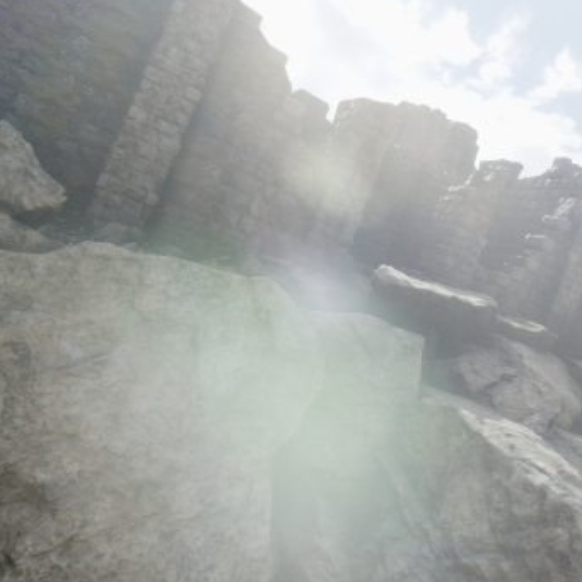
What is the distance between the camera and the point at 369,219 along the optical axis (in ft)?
69.0

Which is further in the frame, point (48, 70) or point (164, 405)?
point (48, 70)

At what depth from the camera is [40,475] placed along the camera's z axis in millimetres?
7607

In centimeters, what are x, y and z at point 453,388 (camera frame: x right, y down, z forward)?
(366, 211, 1234)

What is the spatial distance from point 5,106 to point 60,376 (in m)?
6.73

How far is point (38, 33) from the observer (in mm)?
11385

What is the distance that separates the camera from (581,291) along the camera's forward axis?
1951 centimetres

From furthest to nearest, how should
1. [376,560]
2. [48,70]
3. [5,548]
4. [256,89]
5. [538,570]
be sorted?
[256,89] > [48,70] > [376,560] > [538,570] > [5,548]

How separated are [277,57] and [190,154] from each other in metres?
3.42

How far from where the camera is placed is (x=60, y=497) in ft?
25.1

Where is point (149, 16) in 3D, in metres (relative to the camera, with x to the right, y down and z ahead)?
(-3.25, -6.36, 12.15)

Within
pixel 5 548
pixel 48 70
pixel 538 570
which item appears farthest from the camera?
pixel 48 70

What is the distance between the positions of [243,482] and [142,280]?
343 centimetres

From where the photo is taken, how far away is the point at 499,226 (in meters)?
22.7

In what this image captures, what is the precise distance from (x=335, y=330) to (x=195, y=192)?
5.30 m

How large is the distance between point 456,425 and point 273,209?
741cm

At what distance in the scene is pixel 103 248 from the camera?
29.8 ft

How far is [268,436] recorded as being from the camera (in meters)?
8.79

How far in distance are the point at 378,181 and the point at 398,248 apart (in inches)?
115

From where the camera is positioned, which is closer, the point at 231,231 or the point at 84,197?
the point at 84,197

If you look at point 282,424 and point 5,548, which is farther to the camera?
point 282,424

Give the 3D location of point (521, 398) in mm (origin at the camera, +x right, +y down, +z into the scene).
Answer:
(4838, 2186, 11443)

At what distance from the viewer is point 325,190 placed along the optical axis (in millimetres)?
14623
